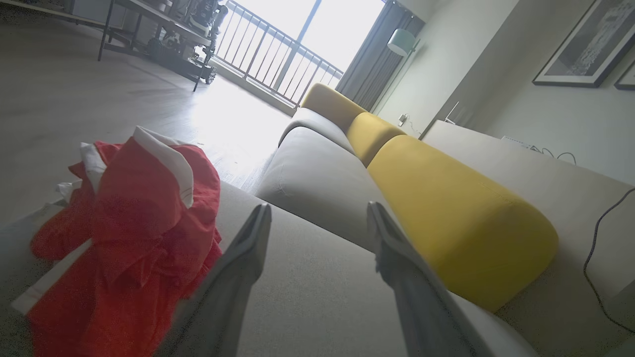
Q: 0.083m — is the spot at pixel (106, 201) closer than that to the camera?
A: no
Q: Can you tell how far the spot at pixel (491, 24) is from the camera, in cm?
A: The estimated depth of the spot at pixel (491, 24) from the camera is 177.2cm.
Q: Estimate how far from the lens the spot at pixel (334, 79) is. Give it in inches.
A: The spot at pixel (334, 79) lies at roughly 148.3in from the camera.
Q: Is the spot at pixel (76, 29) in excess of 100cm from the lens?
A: yes
